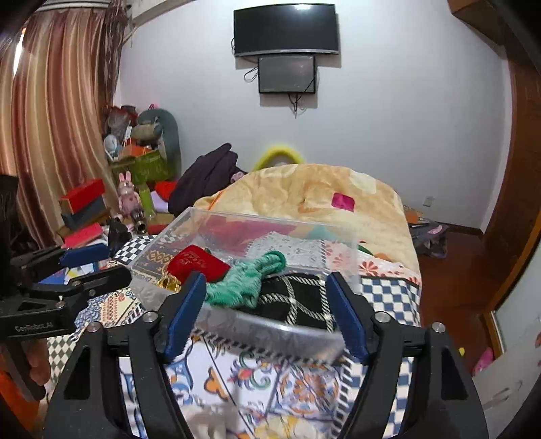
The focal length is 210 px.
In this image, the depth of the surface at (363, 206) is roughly 68cm.
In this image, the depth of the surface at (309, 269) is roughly 29cm.
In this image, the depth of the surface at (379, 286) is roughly 26cm.
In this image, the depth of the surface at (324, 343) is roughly 15cm.
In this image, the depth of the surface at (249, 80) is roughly 127cm.
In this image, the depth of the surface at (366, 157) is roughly 136cm.
